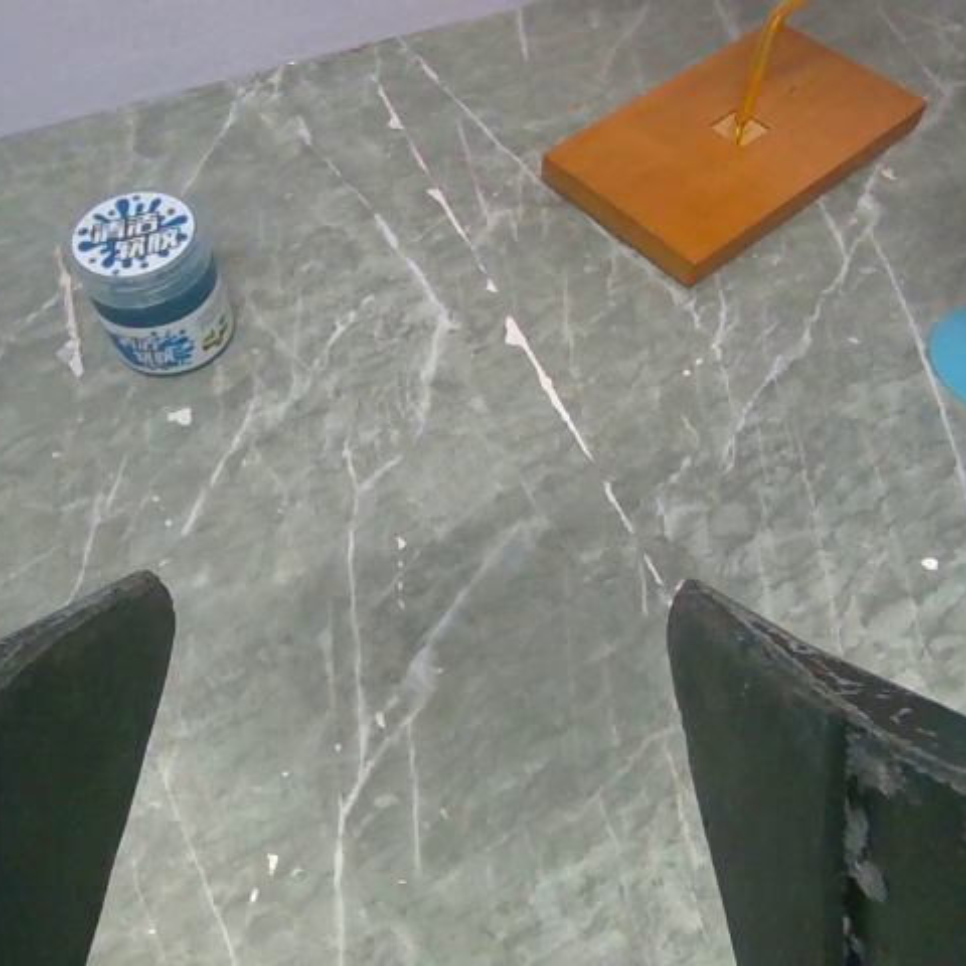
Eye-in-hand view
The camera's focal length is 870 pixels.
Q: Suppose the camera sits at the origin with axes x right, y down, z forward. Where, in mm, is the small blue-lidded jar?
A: (-143, -106, 402)
